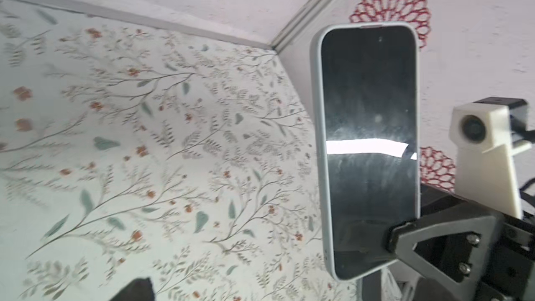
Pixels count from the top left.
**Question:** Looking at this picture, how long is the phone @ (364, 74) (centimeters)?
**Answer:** 15.0cm

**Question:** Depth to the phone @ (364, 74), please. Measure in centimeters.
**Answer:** 16.6cm

